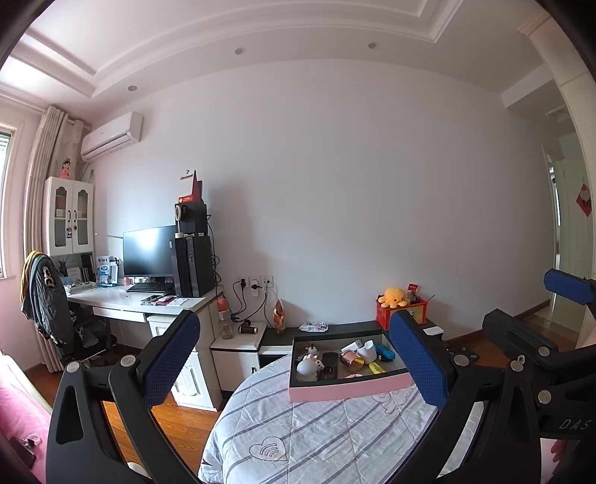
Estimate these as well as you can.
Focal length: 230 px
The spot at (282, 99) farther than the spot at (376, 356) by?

1.01 metres.

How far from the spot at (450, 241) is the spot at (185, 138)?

2.32 metres.

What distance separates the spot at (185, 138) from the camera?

1.60 metres.

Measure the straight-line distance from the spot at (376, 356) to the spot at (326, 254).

1.05 metres.

